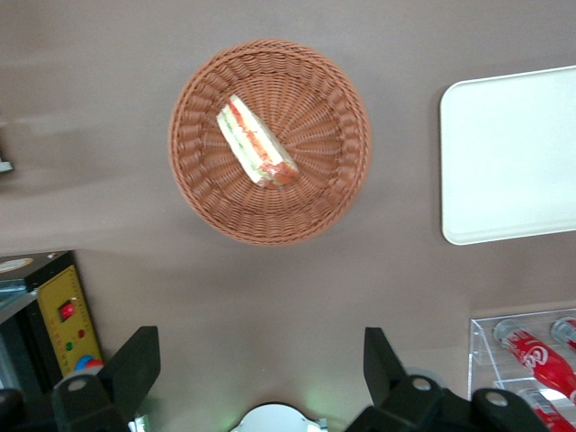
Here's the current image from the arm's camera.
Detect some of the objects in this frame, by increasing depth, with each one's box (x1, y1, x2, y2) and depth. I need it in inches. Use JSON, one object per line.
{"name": "wrapped sandwich", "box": [217, 95, 299, 187], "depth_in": 17.7}
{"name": "black and yellow machine", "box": [0, 251, 103, 399], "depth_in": 20.5}
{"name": "brown wicker basket", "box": [169, 40, 371, 246], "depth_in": 20.7}
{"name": "red soda bottle", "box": [493, 319, 576, 403], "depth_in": 21.1}
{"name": "red soda bottle", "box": [518, 388, 576, 432], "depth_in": 21.9}
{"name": "white rectangular tray", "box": [440, 66, 576, 245], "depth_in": 22.0}
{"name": "clear plastic bin", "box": [468, 309, 576, 426], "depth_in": 26.5}

